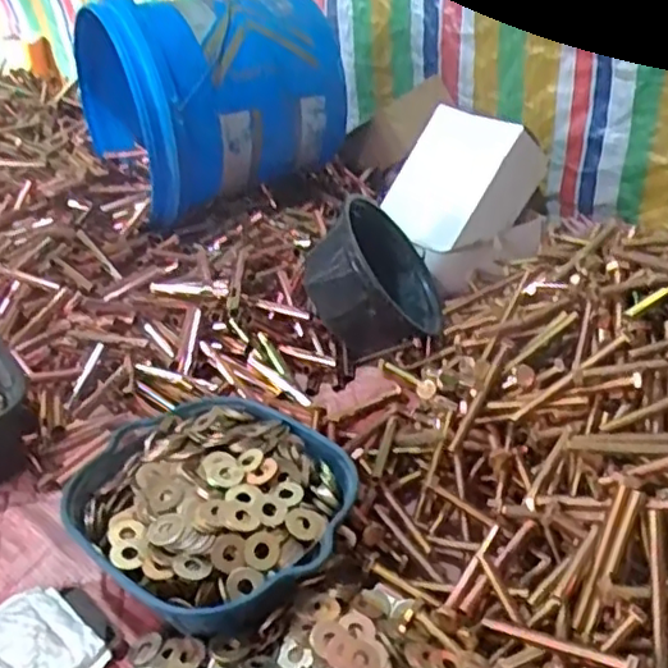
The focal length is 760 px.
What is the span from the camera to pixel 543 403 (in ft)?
1.859

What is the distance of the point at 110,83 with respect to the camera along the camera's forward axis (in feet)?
3.456

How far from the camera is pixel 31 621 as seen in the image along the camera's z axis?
52.2cm

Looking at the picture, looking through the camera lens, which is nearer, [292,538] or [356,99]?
[292,538]

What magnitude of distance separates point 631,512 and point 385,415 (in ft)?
0.926

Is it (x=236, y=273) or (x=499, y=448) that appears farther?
(x=236, y=273)

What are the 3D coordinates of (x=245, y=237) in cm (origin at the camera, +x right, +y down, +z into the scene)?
(-10.7, -11.6, 91.6)

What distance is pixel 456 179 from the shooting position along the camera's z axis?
0.893 meters

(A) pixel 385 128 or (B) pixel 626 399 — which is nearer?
(B) pixel 626 399

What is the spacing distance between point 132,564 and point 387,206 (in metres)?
0.567

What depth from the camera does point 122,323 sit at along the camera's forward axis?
79.7 centimetres

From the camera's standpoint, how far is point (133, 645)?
51.3 centimetres

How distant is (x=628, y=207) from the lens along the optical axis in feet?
3.453

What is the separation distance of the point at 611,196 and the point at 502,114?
18.9 centimetres

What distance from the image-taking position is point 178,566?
1.626 ft

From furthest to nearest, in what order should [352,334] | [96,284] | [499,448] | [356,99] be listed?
[356,99] → [96,284] → [352,334] → [499,448]

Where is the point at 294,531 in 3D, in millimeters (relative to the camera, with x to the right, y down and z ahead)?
(-27, 135, 522)

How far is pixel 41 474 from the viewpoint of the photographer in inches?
25.99

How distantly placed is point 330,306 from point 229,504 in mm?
291

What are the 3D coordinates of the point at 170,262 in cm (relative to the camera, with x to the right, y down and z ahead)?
(-19.6, -8.5, 91.7)

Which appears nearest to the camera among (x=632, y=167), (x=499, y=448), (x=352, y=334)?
(x=499, y=448)

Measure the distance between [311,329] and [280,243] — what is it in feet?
0.499

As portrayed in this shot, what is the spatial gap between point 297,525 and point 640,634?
0.739 ft
